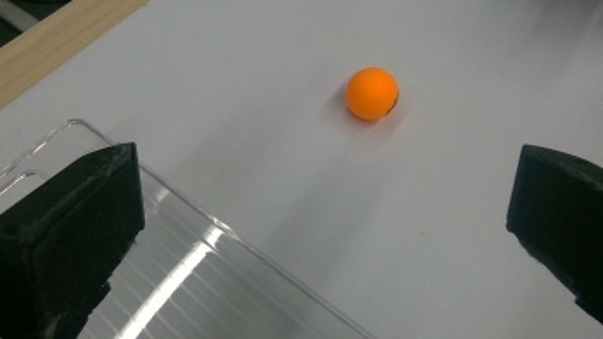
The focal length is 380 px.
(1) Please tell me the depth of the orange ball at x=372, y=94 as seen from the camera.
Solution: 27.7 centimeters
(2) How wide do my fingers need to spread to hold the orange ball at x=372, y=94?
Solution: 4.0 centimeters
